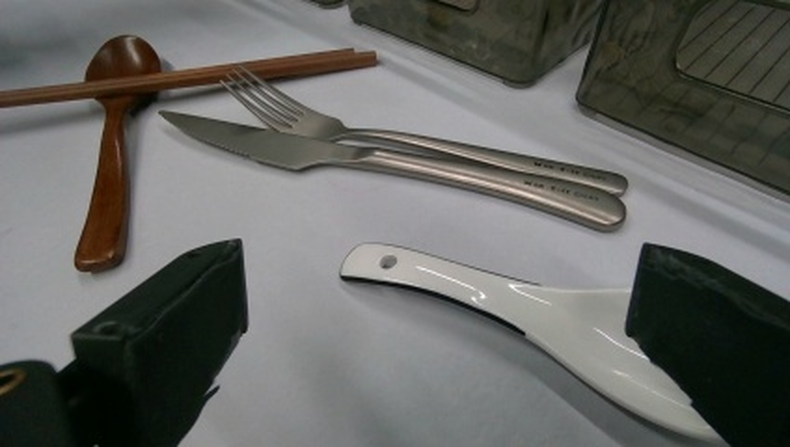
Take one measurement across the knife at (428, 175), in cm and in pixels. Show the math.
Actual span ≈ 21.6 cm
Edges: (175, 126), (625, 213)
Apparent span = √((625 - 175)² + (213 - 126)²) = 458 px
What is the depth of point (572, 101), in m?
0.203
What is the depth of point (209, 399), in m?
0.124
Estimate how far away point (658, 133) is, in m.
0.175
